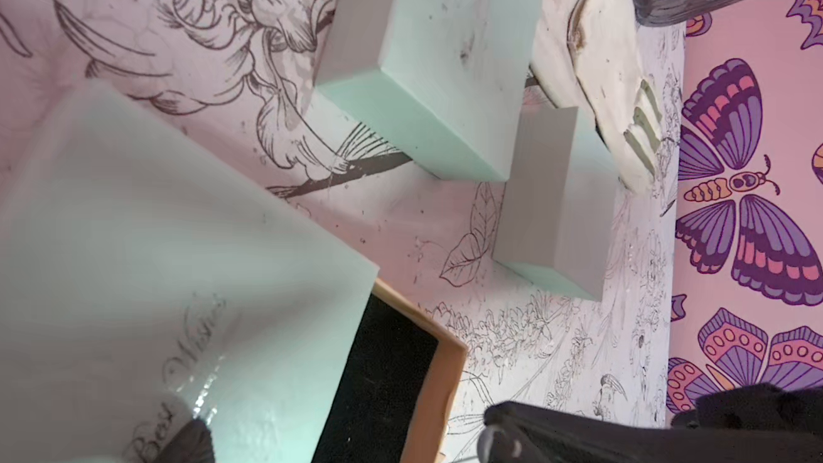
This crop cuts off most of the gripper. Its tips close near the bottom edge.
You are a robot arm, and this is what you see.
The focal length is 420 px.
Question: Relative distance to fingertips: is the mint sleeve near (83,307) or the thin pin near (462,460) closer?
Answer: the mint sleeve

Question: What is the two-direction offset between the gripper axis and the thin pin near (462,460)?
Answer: right by 63 mm and down by 141 mm

